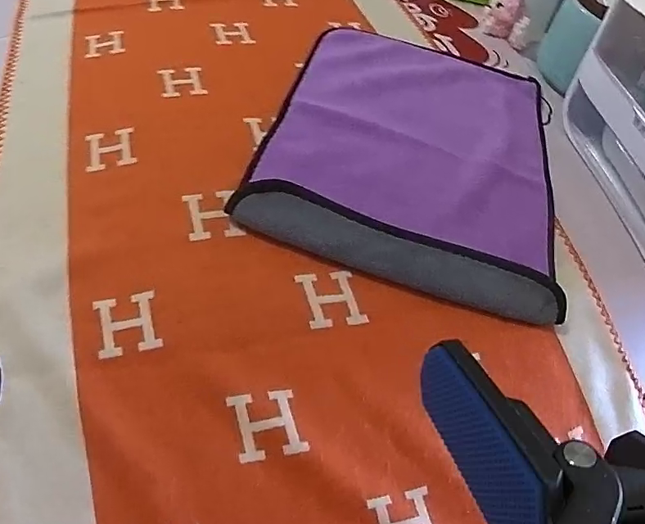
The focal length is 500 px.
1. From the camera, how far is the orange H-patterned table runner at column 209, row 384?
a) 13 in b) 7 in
a
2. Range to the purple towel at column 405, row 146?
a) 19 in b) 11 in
a
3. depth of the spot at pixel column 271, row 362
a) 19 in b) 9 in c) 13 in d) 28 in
c
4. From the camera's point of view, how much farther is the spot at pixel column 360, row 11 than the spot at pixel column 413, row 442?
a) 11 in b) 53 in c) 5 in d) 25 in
a
